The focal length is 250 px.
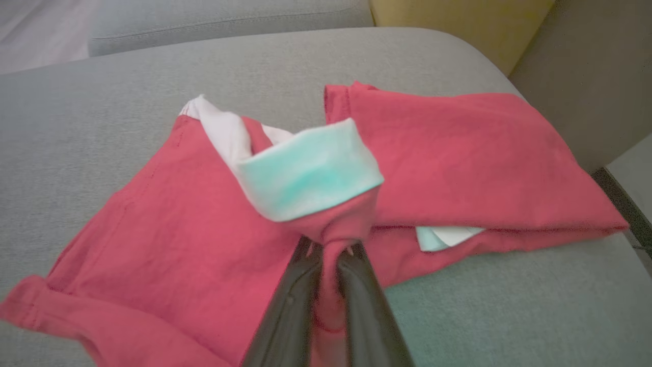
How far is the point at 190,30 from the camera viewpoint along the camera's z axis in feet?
1.41

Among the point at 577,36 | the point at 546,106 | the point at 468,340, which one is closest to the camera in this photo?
the point at 468,340

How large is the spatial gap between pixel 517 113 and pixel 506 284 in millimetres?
147

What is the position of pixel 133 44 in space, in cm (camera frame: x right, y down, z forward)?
(-34.1, -28.1, 42.8)

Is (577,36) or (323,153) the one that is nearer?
(323,153)

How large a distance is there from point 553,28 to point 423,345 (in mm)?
634

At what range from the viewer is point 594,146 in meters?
0.55

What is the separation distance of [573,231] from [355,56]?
278mm

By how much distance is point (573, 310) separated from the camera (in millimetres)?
165

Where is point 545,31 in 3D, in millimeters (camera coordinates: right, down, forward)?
(428, -337, 466)

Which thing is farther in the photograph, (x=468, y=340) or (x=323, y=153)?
(x=468, y=340)

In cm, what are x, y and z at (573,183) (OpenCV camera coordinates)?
(19.3, -1.6, 18.8)

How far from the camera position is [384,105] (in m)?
0.20

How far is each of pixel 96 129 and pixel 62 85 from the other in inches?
4.51

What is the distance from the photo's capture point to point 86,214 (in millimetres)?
181

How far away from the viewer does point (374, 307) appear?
0.205 ft

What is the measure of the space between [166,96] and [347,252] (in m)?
0.27

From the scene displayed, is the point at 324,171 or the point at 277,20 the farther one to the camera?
the point at 277,20

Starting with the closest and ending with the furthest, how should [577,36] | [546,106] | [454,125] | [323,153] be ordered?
[323,153]
[454,125]
[577,36]
[546,106]

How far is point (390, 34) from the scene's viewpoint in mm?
350

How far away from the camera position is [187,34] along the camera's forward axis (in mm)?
433

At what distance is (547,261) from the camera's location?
0.590 ft

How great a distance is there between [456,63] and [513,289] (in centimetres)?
28.3
